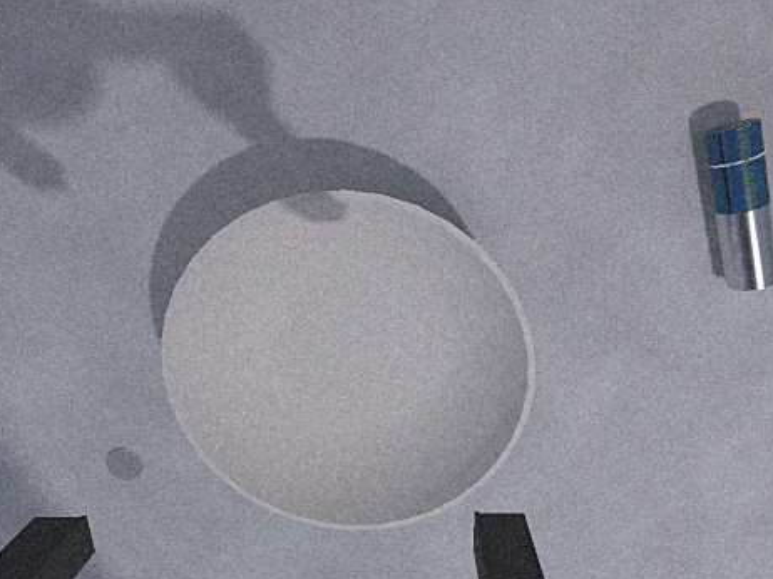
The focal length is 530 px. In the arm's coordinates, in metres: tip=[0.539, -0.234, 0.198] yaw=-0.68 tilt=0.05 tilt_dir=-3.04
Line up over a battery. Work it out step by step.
Battery: pixel (742, 204)
Going straight down, the gripper lands at: (361, 313)
Error right in the picture ~ 0.162 m
Error up in the picture ~ 0.055 m
Picture right, in the arm's axes = (cos(yaw), sin(yaw)) = (cos(-0.68), sin(-0.68)) = (0.778, -0.629)
Picture up, in the arm's axes = (-sin(yaw), cos(yaw)) = (0.629, 0.778)
Move = error right * picture right + error up * picture up = 0.162 * (0.778, -0.629) + 0.055 * (0.629, 0.778) = (0.161, -0.059) m
Target = tip + move = (0.539, -0.234) + (0.161, -0.059) = (0.700, -0.293) m
Distance to move = sqrt(0.161**2 + (-0.059)**2) = 0.171 m
Lined up before the move (within 0.02 m)? 0.171 >= 0.02, so no
